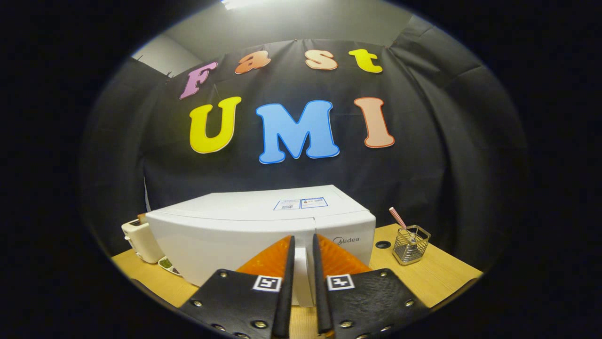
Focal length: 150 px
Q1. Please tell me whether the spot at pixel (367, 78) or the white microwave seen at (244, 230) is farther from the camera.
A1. The spot at pixel (367, 78)

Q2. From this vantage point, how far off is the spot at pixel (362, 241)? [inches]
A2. Around 6.3 in

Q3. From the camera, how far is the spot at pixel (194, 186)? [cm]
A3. Around 61.6 cm

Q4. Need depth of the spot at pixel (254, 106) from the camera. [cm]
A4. Around 61.9 cm

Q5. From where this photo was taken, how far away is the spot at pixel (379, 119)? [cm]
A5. Around 61.5 cm

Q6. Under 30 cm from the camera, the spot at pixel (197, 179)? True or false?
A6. False

